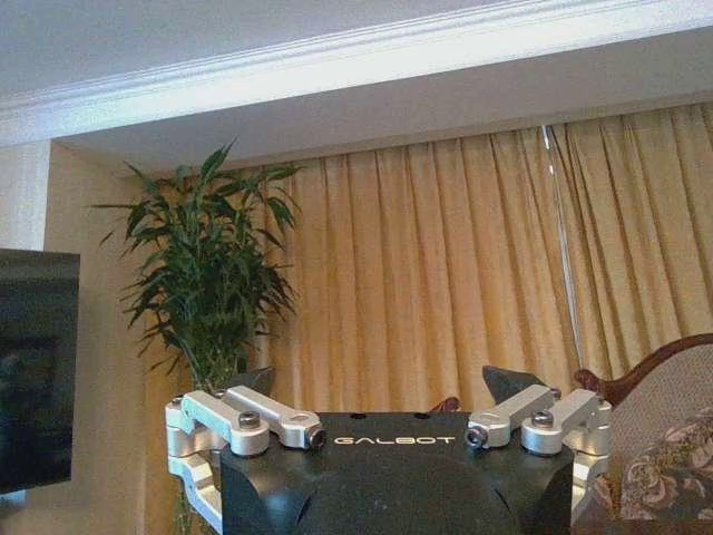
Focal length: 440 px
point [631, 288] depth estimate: 2.36 m
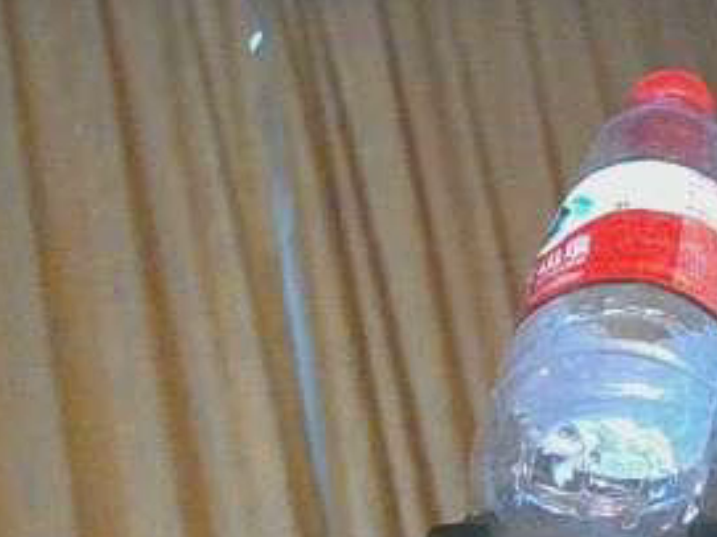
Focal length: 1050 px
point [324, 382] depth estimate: 2.19 m
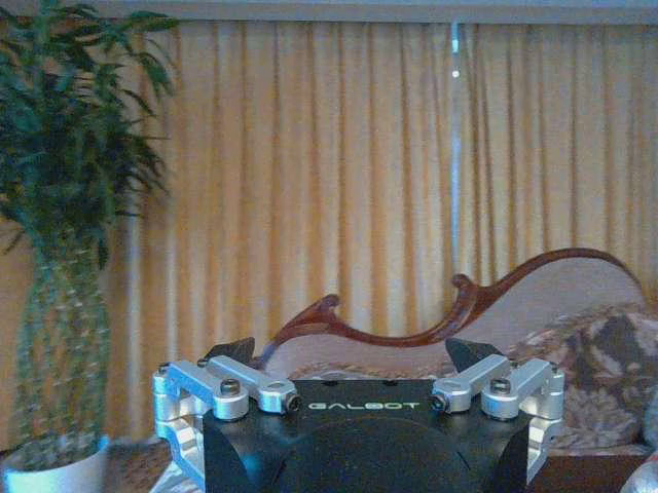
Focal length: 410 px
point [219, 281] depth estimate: 2.20 m
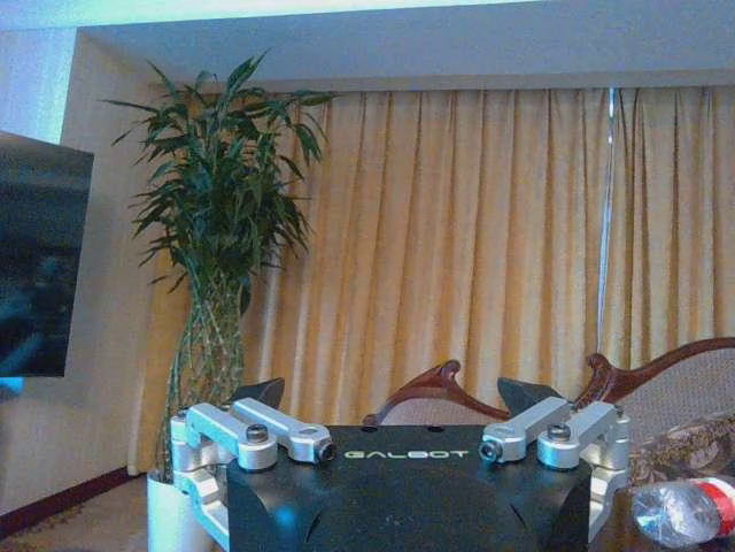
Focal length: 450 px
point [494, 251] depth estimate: 2.38 m
